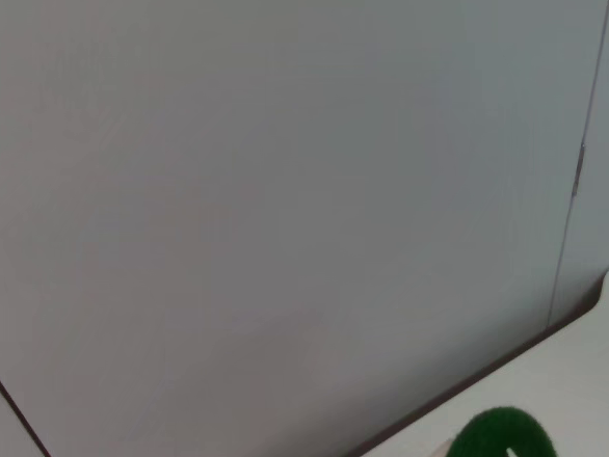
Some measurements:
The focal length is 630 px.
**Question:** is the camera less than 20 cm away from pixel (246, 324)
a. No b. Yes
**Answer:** a. No

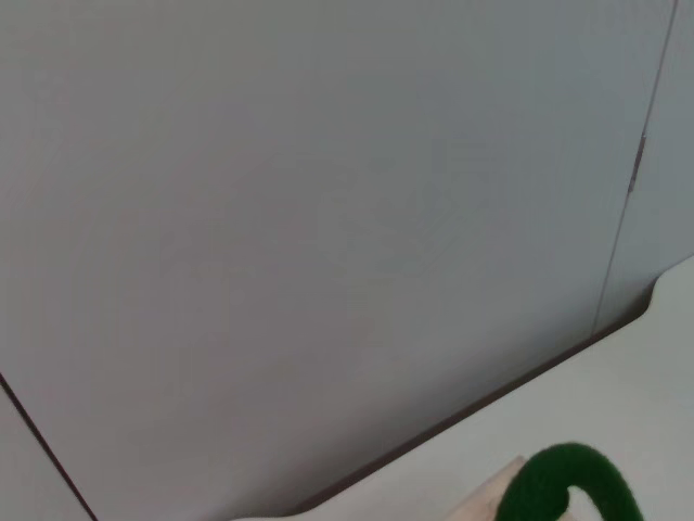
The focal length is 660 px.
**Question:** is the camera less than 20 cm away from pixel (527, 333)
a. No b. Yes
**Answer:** a. No

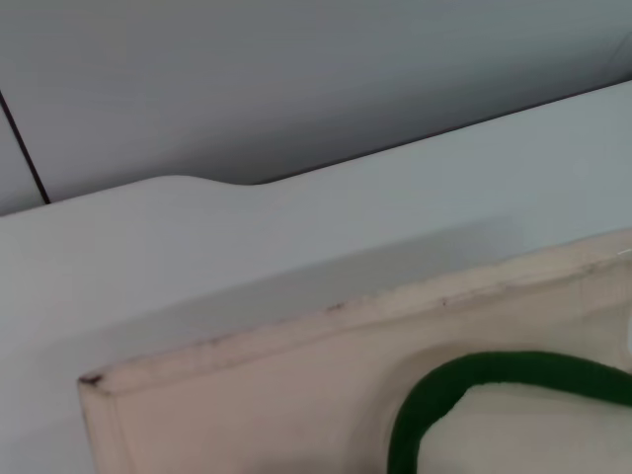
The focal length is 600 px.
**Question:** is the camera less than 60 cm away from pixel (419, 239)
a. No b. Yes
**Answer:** b. Yes

